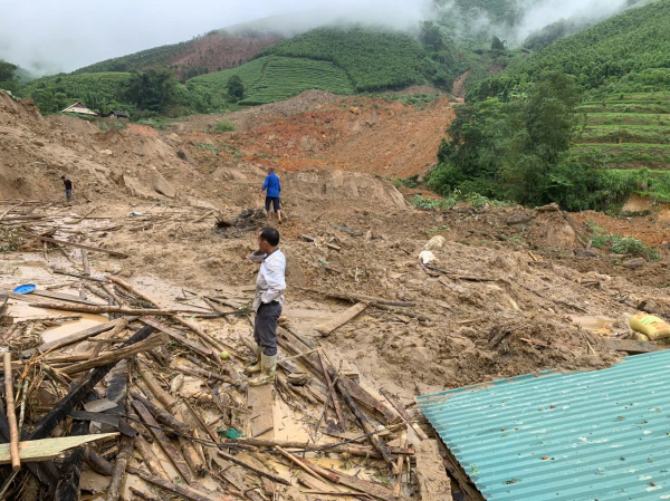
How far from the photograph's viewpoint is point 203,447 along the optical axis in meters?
3.61

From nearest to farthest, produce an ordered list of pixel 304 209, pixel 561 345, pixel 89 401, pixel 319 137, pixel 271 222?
1. pixel 89 401
2. pixel 561 345
3. pixel 271 222
4. pixel 304 209
5. pixel 319 137

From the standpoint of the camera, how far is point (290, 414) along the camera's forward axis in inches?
174

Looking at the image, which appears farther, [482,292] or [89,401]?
[482,292]

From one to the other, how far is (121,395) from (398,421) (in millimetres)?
2641

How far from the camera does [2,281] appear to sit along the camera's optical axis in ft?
22.1

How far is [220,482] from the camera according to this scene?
334cm

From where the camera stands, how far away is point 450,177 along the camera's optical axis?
24391 millimetres

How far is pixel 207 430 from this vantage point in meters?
3.79

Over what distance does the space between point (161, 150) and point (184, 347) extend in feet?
60.6

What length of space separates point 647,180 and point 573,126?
457 cm

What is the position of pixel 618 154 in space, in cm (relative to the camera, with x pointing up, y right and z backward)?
(562, 1655, -2453)

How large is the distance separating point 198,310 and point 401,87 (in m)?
61.1

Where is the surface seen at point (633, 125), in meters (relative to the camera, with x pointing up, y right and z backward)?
(8.31, 19.84, -27.86)

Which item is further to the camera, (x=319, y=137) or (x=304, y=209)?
(x=319, y=137)

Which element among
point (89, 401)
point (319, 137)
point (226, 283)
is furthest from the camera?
point (319, 137)

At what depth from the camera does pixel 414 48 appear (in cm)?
7094

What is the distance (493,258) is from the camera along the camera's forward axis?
10.3 meters

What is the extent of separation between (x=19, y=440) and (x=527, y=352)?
18.0 ft

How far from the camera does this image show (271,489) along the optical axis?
3.36 m

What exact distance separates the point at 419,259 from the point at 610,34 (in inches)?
2287

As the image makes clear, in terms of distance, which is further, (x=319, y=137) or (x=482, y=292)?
(x=319, y=137)

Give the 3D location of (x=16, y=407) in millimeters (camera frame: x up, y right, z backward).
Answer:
(-1085, -2197, -2891)
